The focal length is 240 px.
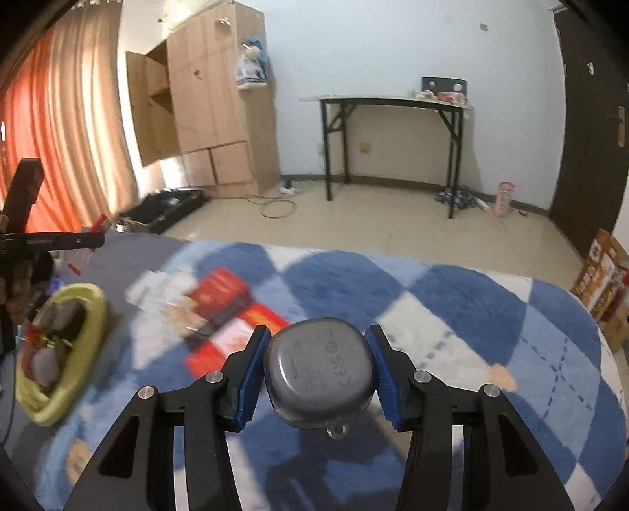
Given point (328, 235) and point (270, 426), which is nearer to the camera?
point (270, 426)

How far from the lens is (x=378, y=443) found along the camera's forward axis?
12.3 cm

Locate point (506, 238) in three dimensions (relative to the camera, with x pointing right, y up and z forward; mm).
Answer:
(1064, 150, 1047)

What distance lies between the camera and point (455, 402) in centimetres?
6.2

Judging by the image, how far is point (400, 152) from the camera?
149.9 cm

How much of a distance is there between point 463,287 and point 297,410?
209 millimetres

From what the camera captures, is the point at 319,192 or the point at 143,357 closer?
the point at 143,357

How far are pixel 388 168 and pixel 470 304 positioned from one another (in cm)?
161.7

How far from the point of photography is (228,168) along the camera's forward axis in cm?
156.1

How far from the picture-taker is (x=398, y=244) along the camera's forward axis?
42.77 inches

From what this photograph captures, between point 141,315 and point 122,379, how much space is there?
0.265ft

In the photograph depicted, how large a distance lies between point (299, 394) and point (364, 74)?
1779mm

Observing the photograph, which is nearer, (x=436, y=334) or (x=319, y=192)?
(x=436, y=334)

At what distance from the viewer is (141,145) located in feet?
4.487

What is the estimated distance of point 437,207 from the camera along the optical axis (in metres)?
1.347

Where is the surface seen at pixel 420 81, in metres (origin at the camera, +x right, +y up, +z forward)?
(0.680, 1.187, 1.132)

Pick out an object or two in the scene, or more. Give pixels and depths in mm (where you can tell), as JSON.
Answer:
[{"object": "grey rounded case", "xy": [319, 374], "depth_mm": 81}, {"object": "yellow-green basin", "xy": [85, 354]}, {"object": "blue-and-white checked blanket", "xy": [491, 315], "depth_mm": 179}]

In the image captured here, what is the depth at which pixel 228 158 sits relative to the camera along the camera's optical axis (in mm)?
1513
